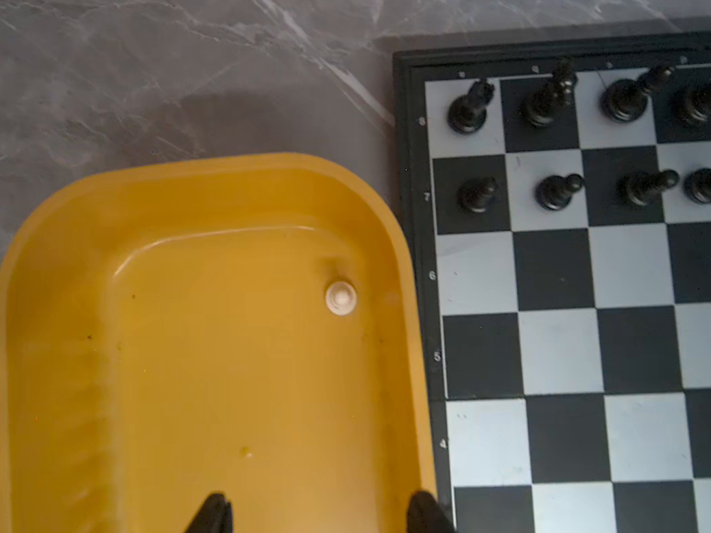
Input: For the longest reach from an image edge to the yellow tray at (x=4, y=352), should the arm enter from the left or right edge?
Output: Right
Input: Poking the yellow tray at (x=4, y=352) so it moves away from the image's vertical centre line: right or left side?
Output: Right
